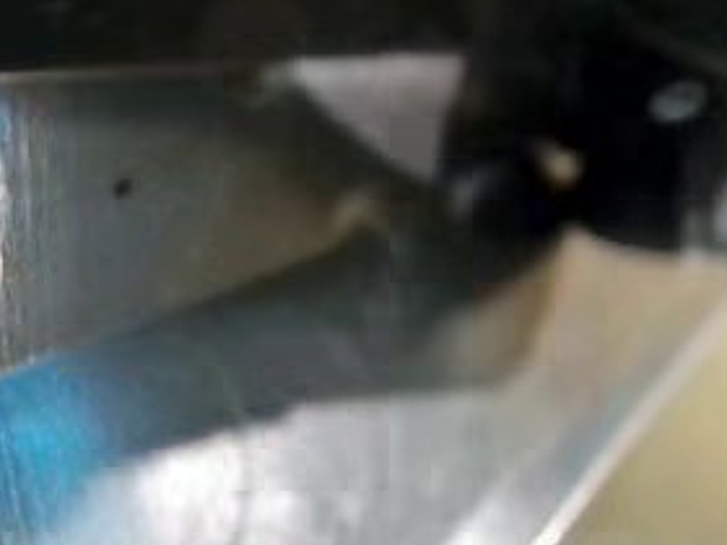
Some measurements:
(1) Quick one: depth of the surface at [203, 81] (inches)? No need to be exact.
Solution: 2 in
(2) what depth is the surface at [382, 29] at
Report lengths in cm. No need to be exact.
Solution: 7 cm
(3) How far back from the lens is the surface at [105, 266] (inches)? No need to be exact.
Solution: 3 in
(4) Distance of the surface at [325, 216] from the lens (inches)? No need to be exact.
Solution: 3 in
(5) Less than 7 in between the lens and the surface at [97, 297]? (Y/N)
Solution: Y
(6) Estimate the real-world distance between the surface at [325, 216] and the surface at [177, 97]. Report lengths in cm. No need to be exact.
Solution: 3 cm
